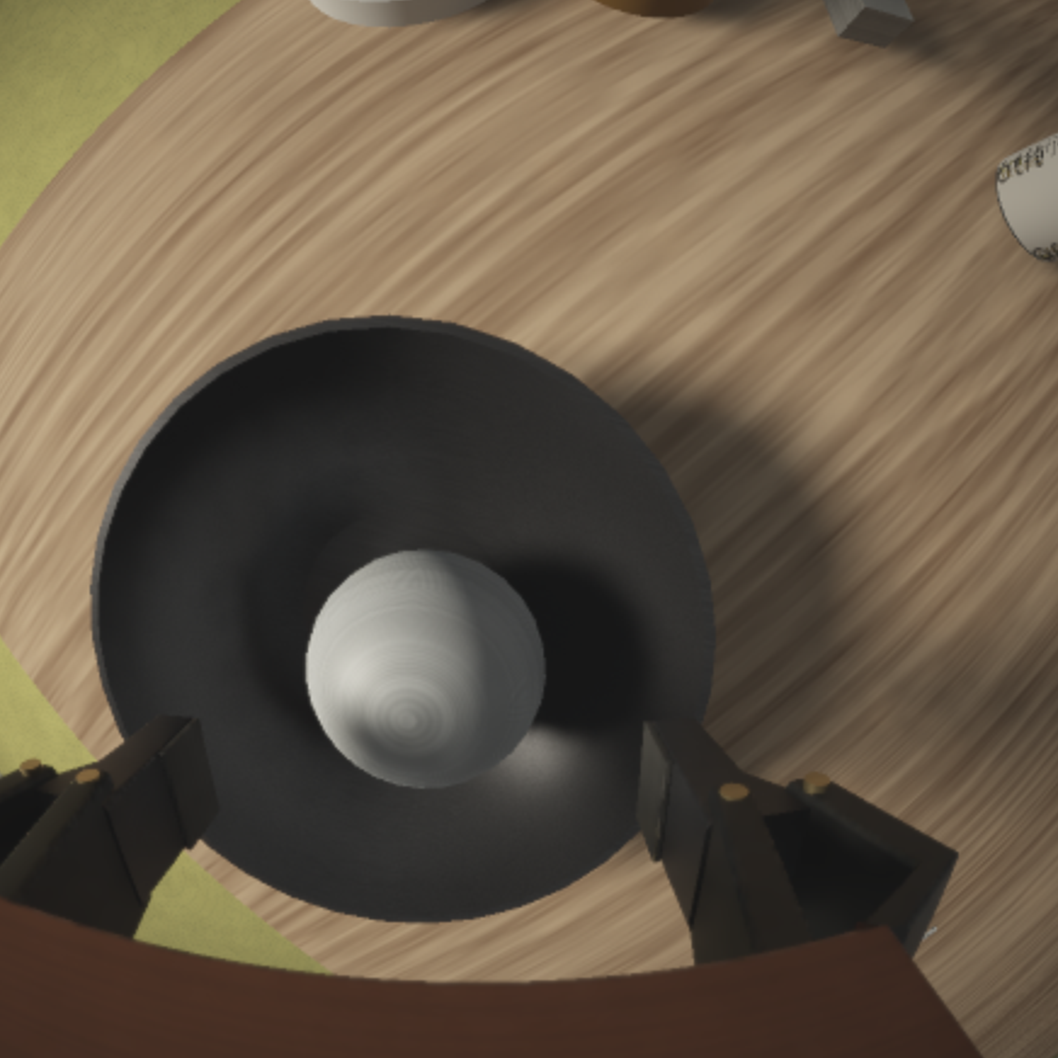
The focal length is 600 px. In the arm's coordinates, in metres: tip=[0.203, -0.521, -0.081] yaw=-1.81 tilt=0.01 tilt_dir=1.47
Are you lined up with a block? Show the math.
Block: at (867, 10)
Spot straight below the gripper: (424, 740)
Error right in the picture: about 0.165 m
Error up in the picture: about 0.252 m
Picture right, in the arm's axes = (cos(yaw), sin(yaw)) = (cos(-1.81), sin(-1.81)) = (-0.237, -0.972)
Picture up, in the arm's axes = (-sin(yaw), cos(yaw)) = (0.972, -0.237)
Move = error right * picture right + error up * picture up = 0.165 * (-0.237, -0.972) + 0.252 * (0.972, -0.237) = (0.206, -0.220) m
New position = tip + move = (0.203, -0.521) + (0.206, -0.220) = (0.409, -0.741) m
Distance to move = sqrt(0.206^2 + (-0.220)^2) = 0.301 m
Lined up (within 0.02 m)? 0.301 >= 0.02, so no
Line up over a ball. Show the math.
Ball: at (425, 668)
Spot straight below the gripper: (424, 740)
Error right in the picture: about 0.001 m
Error up in the picture: about 0.017 m
Picture right, in the arm's axes = (cos(yaw), sin(yaw)) = (cos(-1.81), sin(-1.81)) = (-0.237, -0.972)
Picture up, in the arm's axes = (-sin(yaw), cos(yaw)) = (0.972, -0.237)
Move = error right * picture right + error up * picture up = 0.001 * (-0.237, -0.972) + 0.017 * (0.972, -0.237) = (0.016, -0.005) m
New position = tip + move = (0.203, -0.521) + (0.016, -0.005) = (0.219, -0.526) m
Distance to move = sqrt(0.016^2 + (-0.005)^2) = 0.017 m
Lined up already (within 0.02 m)? 0.017 < 0.02, so yes
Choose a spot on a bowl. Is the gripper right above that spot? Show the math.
Bowl: at (353, 488)
Spot straight below the gripper: (424, 740)
Error right in the picture: about -0.030 m
Error up in the picture: about 0.054 m
Picture right, in the arm's axes = (cos(yaw), sin(yaw)) = (cos(-1.81), sin(-1.81)) = (-0.237, -0.972)
Picture up, in the arm's axes = (-sin(yaw), cos(yaw)) = (0.972, -0.237)
Move = error right * picture right + error up * picture up = -0.030 * (-0.237, -0.972) + 0.054 * (0.972, -0.237) = (0.060, 0.016) m
New position = tip + move = (0.203, -0.521) + (0.060, 0.016) = (0.263, -0.505) m
Distance to move = sqrt(0.060^2 + 0.016^2) = 0.062 m
Lined up (within 0.02 m)? 0.062 >= 0.02, so no
